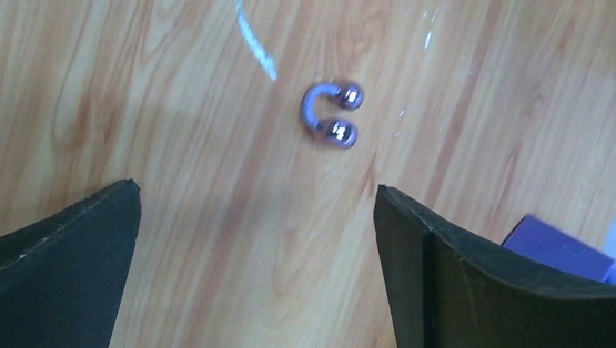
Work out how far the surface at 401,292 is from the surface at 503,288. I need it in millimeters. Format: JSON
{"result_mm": 54}
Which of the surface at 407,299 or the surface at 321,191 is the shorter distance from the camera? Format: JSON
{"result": "surface at 407,299"}
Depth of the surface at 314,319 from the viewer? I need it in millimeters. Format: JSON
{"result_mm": 243}
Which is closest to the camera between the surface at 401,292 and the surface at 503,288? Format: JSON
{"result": "surface at 503,288"}
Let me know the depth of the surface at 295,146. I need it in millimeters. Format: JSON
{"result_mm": 196}
